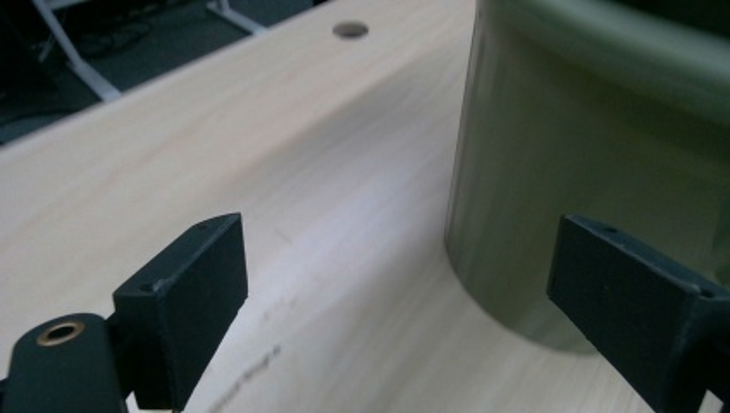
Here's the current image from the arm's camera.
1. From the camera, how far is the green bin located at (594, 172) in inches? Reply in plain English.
The camera is 5.3 inches from the green bin located at (594, 172).
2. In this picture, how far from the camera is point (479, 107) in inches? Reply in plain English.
Depth: 6.9 inches.
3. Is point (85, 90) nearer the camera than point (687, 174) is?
No.
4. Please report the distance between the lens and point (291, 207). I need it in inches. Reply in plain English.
It's 12.2 inches away.
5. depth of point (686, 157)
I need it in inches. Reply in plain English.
The depth is 4.2 inches.
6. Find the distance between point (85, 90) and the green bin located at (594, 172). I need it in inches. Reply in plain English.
Looks like 78.5 inches.
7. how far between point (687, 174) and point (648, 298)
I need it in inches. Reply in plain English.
My estimate is 2.6 inches.
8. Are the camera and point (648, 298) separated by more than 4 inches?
No.
